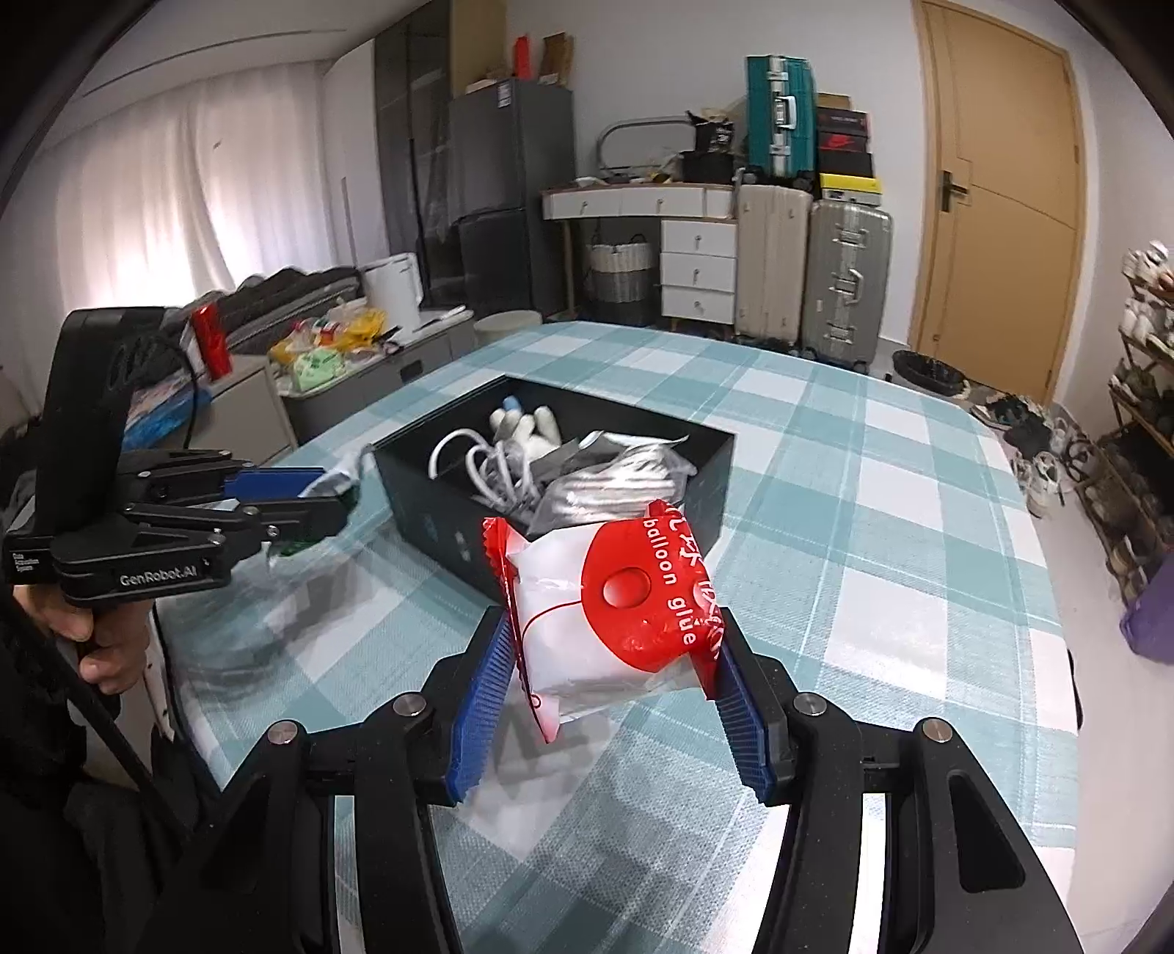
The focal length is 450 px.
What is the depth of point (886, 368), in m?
1.718
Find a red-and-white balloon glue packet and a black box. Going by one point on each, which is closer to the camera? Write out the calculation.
Red-and-white balloon glue packet: at (613, 607), depth ≈ 10.6 cm
Black box: at (438, 514), depth ≈ 22.5 cm
Depths: 10.6 < 22.5
Closer: red-and-white balloon glue packet
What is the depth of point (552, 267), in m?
2.183
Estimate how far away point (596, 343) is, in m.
0.590
